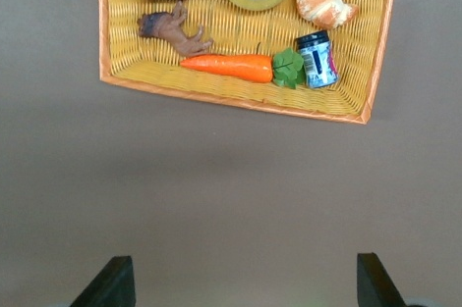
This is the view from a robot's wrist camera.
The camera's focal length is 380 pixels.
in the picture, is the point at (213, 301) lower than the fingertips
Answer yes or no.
Yes.
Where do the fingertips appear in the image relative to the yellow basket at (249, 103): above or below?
Below.
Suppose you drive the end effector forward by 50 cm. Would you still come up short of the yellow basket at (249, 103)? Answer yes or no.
No.
